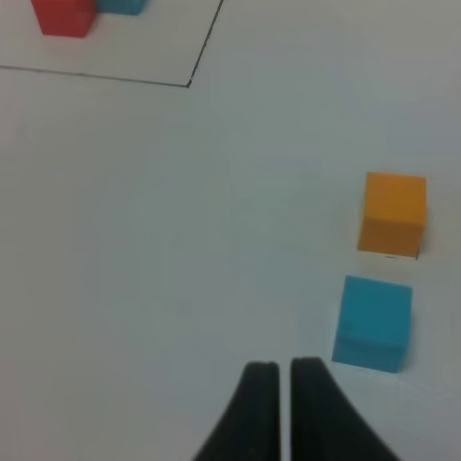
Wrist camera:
**Toward the cyan-blue block at column 374, row 326 in the image: is the orange cube at column 394, row 221 moved up or down?
A. down B. up**
A.

**Going sideways, which direction moves the gripper away from the cyan-blue block at column 374, row 326: right or left?
A. right B. left**
B.

**Is the end effector offset to the right relative to the orange cube at column 394, row 221?
A. No B. Yes**
A.

